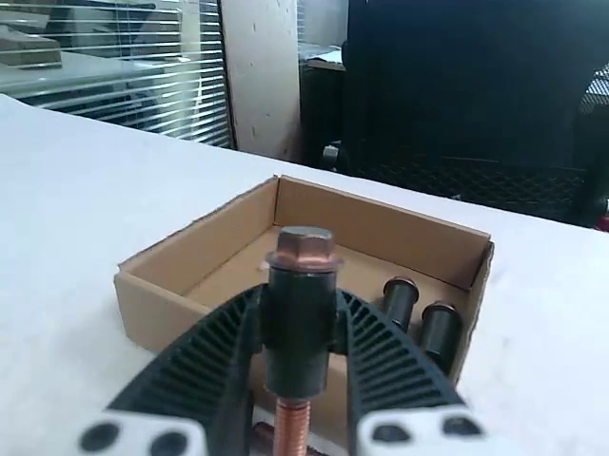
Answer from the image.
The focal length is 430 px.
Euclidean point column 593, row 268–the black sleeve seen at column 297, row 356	0.30m
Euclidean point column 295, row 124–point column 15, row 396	1.16m
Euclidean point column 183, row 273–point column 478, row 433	0.20m
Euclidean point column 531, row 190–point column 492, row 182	0.06m
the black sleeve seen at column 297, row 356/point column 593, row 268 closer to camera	The black sleeve seen at column 297, row 356
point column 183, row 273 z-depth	0.24m
